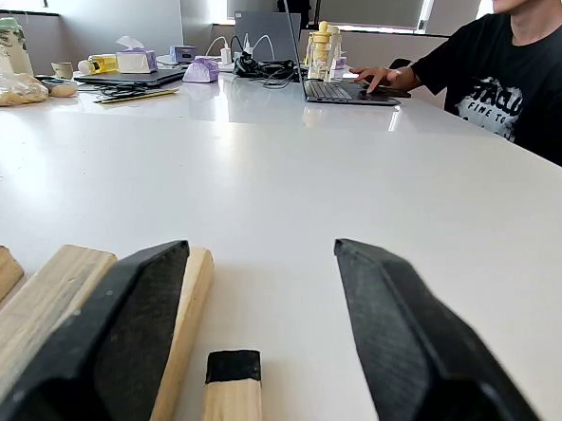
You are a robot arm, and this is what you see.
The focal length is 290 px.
- spatial distance the spot at (85, 74) to the laptop at (330, 86): 0.704 m
- the laptop at (330, 86) camera distance: 0.910 m
- estimated depth of the spot at (12, 165): 0.314 m
- the spot at (282, 276) range from camera: 0.195 m
- less depth (the spot at (176, 405) vs the spot at (85, 74)): The spot at (176, 405)
